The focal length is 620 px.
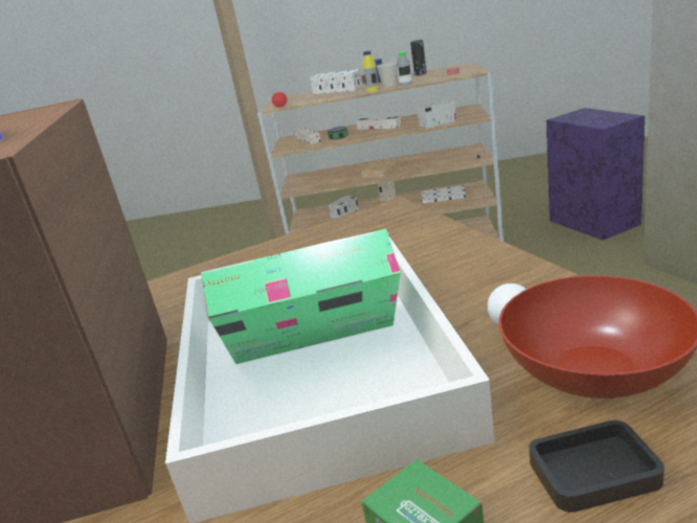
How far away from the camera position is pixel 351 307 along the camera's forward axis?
731 millimetres

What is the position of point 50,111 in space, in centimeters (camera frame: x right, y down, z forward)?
(-33.5, -16.9, 69.7)

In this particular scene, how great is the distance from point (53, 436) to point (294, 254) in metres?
0.299

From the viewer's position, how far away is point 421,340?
0.782 meters

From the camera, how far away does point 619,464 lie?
547 mm

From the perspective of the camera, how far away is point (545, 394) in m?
0.653

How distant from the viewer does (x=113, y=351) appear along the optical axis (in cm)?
61.0

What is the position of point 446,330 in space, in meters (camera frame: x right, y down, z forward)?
(0.104, 0.073, 0.660)

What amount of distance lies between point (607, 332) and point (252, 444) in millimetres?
426

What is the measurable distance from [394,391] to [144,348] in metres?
0.305

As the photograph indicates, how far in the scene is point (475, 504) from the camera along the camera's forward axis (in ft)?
1.558

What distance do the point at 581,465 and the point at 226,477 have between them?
319 millimetres

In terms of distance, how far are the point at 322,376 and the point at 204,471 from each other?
22.4 centimetres

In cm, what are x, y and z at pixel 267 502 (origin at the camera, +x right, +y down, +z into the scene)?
(-7.6, 22.7, 57.9)

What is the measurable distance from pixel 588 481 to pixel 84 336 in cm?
45.7

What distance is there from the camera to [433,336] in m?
0.717

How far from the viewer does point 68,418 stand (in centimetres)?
56.0

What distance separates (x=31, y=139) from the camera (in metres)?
0.531
